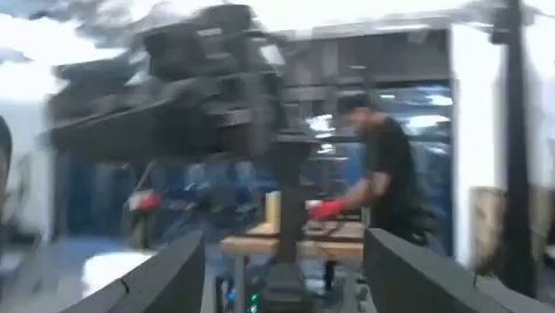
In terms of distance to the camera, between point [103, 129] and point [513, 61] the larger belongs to point [513, 61].
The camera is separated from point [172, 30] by 1.0 ft.
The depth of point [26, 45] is 13.4 ft.
